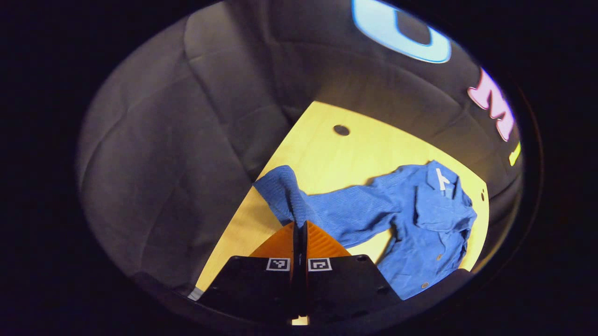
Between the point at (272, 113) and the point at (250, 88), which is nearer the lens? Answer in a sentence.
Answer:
The closer one is the point at (250, 88).
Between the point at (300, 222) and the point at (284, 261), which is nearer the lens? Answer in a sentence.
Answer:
The closer one is the point at (284, 261).
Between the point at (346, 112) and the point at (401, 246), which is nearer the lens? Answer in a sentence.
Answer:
The closer one is the point at (401, 246).
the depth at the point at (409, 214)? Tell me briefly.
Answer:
Roughly 0.310 m from the viewpoint.
